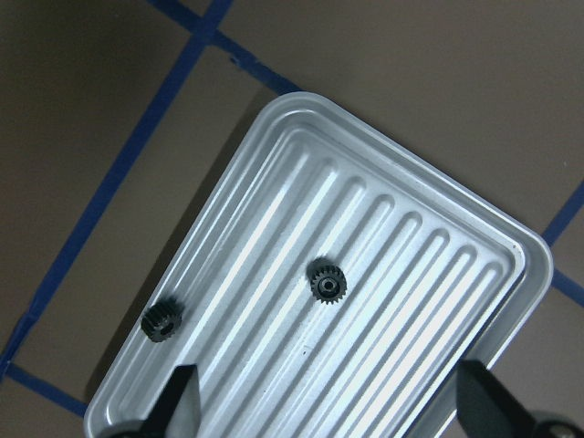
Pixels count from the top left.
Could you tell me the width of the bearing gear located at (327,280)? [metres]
Probably around 0.020 m.

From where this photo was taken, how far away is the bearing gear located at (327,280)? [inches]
Close to 9.9 in.

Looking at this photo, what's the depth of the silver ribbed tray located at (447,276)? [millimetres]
Close to 260 mm.

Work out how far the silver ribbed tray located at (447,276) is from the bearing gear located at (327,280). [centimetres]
Around 7.5 cm, point to point.

